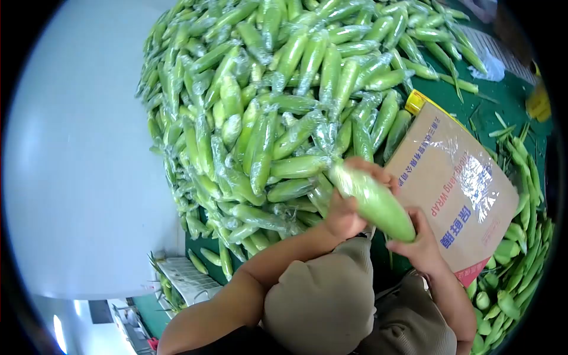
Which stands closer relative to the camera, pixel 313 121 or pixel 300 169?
pixel 313 121

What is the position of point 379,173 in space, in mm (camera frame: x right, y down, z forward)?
(132, -6, 223)

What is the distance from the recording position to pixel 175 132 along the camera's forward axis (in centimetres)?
71.2

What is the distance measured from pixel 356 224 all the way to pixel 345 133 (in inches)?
13.66

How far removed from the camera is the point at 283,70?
1.465ft

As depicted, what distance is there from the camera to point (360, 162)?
23.9 cm

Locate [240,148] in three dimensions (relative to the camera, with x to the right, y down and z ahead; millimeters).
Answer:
(-132, -94, 562)

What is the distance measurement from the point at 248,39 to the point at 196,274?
3.929ft

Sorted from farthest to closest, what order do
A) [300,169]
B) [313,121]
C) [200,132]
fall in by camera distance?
[200,132]
[300,169]
[313,121]

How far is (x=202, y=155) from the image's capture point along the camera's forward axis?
0.585 m

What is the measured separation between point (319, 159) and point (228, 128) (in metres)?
0.263

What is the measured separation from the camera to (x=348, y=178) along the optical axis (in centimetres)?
23.2

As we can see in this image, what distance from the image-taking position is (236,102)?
482mm

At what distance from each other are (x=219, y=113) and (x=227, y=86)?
0.406 ft

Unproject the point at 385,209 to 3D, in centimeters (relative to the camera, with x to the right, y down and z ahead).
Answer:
(15.3, 4.7, 23.6)

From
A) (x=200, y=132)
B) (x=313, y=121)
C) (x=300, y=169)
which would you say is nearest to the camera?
(x=313, y=121)

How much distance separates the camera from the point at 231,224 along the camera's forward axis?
0.602 meters

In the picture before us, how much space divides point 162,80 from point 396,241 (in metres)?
1.036

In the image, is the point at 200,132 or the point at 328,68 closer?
the point at 328,68

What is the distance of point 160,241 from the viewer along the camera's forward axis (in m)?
1.226

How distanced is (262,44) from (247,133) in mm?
280

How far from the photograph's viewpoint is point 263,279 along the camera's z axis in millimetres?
309
